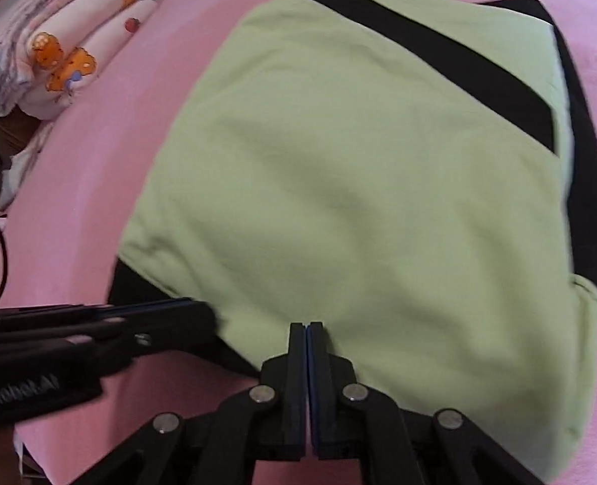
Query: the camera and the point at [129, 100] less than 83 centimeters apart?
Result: yes
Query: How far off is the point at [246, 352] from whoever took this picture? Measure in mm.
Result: approximately 132 millimeters
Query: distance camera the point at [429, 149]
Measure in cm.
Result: approximately 12.8 centimeters
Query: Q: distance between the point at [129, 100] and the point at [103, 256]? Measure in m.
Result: approximately 0.294 meters
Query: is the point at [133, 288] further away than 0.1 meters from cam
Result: yes
